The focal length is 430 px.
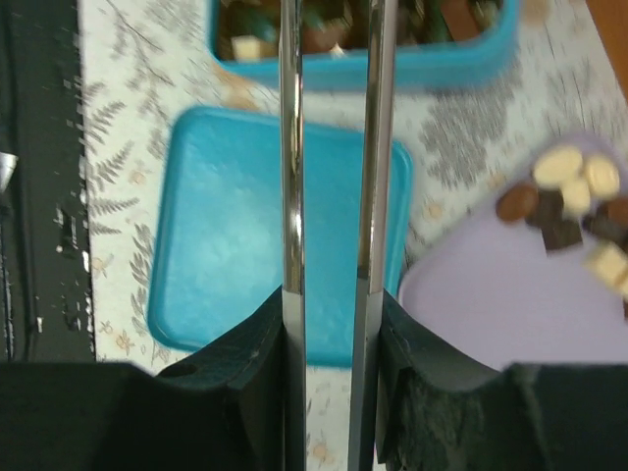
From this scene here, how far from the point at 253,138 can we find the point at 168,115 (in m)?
0.066

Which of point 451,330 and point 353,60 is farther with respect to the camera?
point 451,330

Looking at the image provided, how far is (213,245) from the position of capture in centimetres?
33.0

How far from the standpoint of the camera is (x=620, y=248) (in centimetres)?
32.9

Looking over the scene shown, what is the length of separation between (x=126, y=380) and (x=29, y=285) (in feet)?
1.168

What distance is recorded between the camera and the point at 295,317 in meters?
0.102

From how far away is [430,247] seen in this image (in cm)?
34.1

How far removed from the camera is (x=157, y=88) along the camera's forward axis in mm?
324

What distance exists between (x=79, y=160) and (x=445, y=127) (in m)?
0.282

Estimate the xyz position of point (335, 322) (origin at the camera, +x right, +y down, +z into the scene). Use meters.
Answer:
(0.017, 0.069, 0.338)

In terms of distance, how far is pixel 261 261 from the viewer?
1.090 ft

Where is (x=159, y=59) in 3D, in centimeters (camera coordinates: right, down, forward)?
(-11.5, -13.1, 32.3)

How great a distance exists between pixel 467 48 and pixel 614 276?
24.3cm

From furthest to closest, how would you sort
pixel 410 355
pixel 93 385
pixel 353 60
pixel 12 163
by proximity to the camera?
pixel 12 163, pixel 353 60, pixel 410 355, pixel 93 385

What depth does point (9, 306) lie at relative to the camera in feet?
1.074

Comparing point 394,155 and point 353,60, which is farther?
point 394,155

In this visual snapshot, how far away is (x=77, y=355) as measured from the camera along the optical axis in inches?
13.12

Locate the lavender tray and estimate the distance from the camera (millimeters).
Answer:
(543, 304), 345 millimeters
